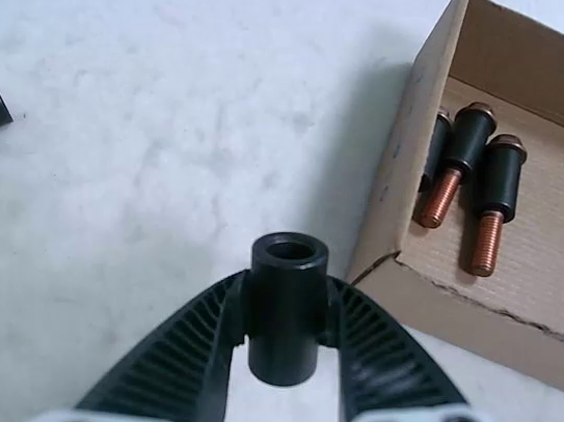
<question>Of point [47, 331] and point [319, 199], which lies nearer to the camera? Tell me briefly.</question>
<answer>Should be point [47, 331].</answer>
<question>Along the viewing direction, how far away is the cardboard box at [417, 163], in millimetres? Roughly is fine. Tell me briefly.</question>
<answer>Approximately 166 mm.</answer>
<question>Which is at a greater distance from the camera, point [73, 356] or point [357, 137]? Tell me briefly.</question>
<answer>Point [357, 137].</answer>
<question>What's the depth to point [544, 181], in millimetres? Roughly is fine. Tell me briefly.</question>
<answer>The depth is 234 mm.</answer>
<question>which one closer to camera, point [296, 345] or point [507, 30]? Tell me briefly.</question>
<answer>Point [296, 345] is closer to the camera.</answer>
<question>Tell me how far it is between point [544, 181] and the cardboard box at [417, 163]. In millimetres, please. Roughly is fine. Tell me briefly.</question>
<answer>Straight line: 109 mm.</answer>
